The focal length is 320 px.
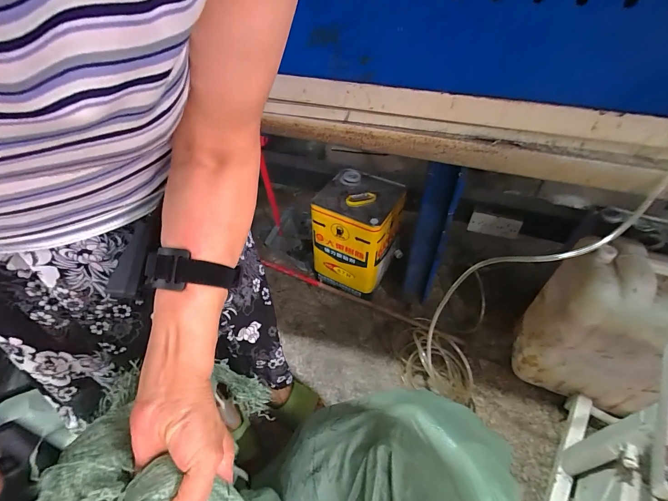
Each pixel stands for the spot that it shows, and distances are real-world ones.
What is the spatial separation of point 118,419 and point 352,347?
0.755 m

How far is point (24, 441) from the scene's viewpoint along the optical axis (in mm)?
248

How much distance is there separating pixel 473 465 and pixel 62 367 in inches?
25.38

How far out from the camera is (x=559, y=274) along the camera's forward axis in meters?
0.780

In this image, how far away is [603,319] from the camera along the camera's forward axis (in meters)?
0.633

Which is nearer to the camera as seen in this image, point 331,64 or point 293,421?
point 331,64

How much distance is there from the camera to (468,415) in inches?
26.99

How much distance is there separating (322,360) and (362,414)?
1.202ft

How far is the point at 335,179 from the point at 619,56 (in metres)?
0.734

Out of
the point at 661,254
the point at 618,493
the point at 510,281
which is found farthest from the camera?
the point at 510,281

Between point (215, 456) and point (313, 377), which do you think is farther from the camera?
point (313, 377)

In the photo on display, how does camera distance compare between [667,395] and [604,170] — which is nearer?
[604,170]

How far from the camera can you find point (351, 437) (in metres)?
0.585

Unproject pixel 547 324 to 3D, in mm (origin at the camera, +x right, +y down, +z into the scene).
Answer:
(489, 169, 741)

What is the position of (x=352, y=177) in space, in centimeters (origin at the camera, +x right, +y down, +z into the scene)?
(5.9, -22.8, 101.3)

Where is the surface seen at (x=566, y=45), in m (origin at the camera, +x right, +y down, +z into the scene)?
(0.290, -0.256, 0.403)

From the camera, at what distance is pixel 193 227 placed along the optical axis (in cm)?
27.8

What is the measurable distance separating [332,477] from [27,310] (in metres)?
0.506

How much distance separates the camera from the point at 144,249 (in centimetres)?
30.2

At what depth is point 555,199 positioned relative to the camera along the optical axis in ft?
4.799

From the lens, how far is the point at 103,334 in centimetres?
39.0

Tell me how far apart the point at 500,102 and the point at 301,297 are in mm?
842

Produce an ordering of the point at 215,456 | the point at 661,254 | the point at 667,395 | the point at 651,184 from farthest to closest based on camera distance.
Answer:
the point at 661,254
the point at 667,395
the point at 651,184
the point at 215,456
